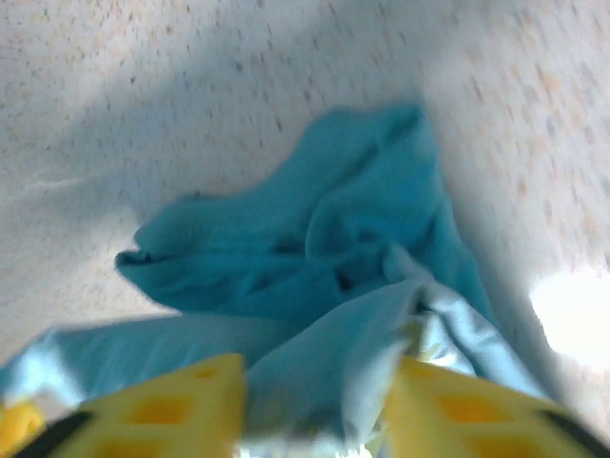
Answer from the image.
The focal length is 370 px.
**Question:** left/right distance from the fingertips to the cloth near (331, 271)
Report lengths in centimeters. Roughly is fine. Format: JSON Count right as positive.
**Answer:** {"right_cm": 1}

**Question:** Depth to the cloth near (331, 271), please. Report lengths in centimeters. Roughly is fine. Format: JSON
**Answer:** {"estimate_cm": 17}

